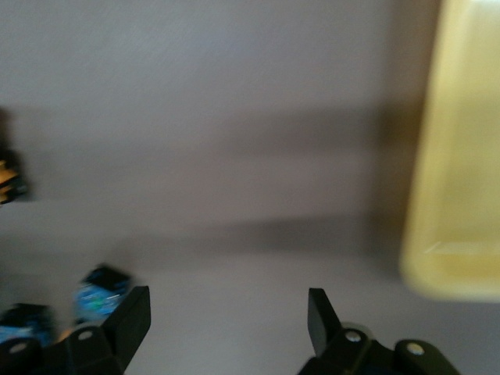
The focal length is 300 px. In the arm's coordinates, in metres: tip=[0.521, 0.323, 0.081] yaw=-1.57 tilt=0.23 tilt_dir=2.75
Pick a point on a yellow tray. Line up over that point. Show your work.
Yellow tray: at (450, 258)
Spot straight below the gripper: (246, 229)
Error right in the image ≈ 0.156 m
Error up in the image ≈ -0.014 m
Image right, in the arm's axes = (cos(yaw), sin(yaw)) = (cos(-1.57), sin(-1.57)) = (0.001, -1.000)
Image up, in the arm's axes = (-sin(yaw), cos(yaw)) = (1.000, 0.001)
Move = error right × image right + error up × image up = 0.156 × (0.001, -1.000) + (-0.014) × (1.000, 0.001) = (-0.014, -0.156) m
New position = tip + move = (0.521, 0.323) + (-0.014, -0.156) = (0.507, 0.167) m
Length of the move = √((-0.014)² + (-0.156)²) = 0.157 m
Lined up already (within 0.02 m)? 0.157 ≥ 0.02, so no
